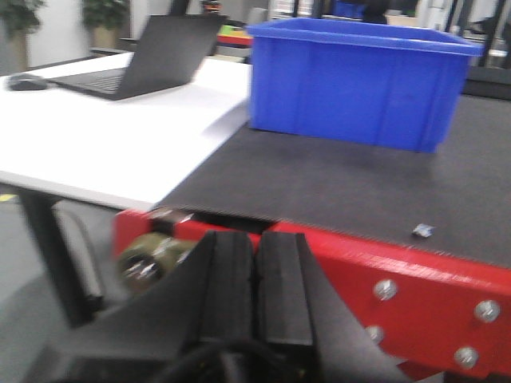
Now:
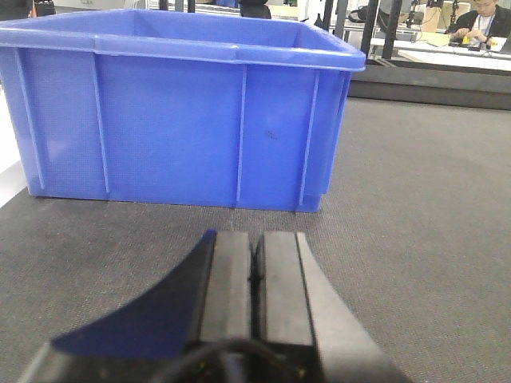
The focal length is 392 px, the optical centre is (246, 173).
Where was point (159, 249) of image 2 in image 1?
[336, 156]
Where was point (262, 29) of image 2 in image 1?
[395, 33]
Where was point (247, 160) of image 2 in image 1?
[391, 113]
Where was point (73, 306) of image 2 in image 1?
[300, 169]
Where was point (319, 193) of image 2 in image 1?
[437, 141]
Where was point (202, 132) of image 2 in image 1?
[365, 93]
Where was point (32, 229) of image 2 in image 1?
[262, 141]
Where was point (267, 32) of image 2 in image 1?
[399, 35]
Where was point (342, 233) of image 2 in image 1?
[451, 164]
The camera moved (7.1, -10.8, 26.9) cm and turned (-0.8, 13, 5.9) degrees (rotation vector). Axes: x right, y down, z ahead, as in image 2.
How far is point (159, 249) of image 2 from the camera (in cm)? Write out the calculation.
Match in image 1: (336, 156)
Lens distortion: small
Without the rotation = (336, 156) rotated by (0.8, -13, -5.9) degrees = (243, 147)
Disparity in y = 147 − 249 = -102 px
Pixels from centre = 147 − 173 = -26 px
Depth = (focal length × move down − pixels from centre × move ahead) ÷ disparity = (392 × (-10.8) − (-26) × 26.9) ÷ (-102) = (-4233.6 − (-699.4)) ÷ (-102) = -3534.2 ÷ (-102) = 34.6 cm
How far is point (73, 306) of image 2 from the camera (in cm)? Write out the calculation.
Match in image 1: (300, 169)
Lens distortion: small
Without the rotation = (300, 169) rotated by (0.8, -13, -5.9) degrees = (210, 163)
Disparity in y = 163 − 306 = -143 px
Pixels from centre = 163 − 173 = -10 px
Depth = (focal length × move down − pixels from centre × move ahead) ÷ disparity = (392 × (-10.8) − (-10) × 26.9) ÷ (-143) = (-4233.6 − (-269)) ÷ (-143) = -3964.6 ÷ (-143) = 27.7 cm
